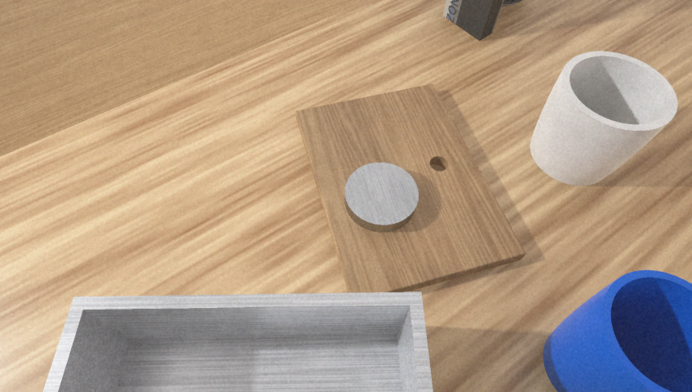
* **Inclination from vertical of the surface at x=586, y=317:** 1 deg
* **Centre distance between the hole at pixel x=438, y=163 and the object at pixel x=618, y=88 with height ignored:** 9 centimetres
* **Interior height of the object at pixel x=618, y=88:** 6 centimetres
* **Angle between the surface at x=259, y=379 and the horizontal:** 0 deg
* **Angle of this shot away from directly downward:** 32 deg
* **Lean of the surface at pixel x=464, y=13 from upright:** 0 deg
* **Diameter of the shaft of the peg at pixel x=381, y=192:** 4 centimetres
